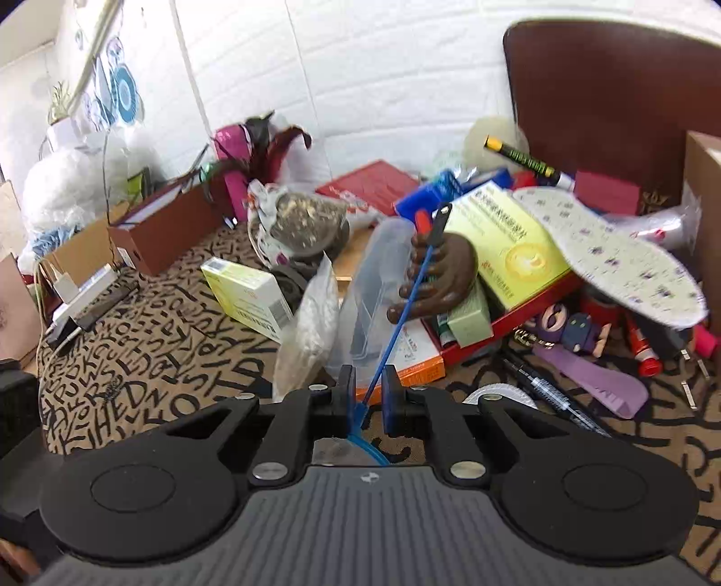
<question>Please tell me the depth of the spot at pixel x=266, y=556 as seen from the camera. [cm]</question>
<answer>That's 3 centimetres.</answer>
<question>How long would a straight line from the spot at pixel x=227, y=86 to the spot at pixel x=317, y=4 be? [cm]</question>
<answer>My estimate is 28 centimetres.</answer>
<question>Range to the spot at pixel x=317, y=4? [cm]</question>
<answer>Close to 36 centimetres.</answer>
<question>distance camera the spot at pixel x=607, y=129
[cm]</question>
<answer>Approximately 28 centimetres.</answer>
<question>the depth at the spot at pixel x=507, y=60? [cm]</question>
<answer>Its depth is about 30 centimetres.</answer>
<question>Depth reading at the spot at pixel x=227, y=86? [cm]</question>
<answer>I'd say 55 centimetres.</answer>
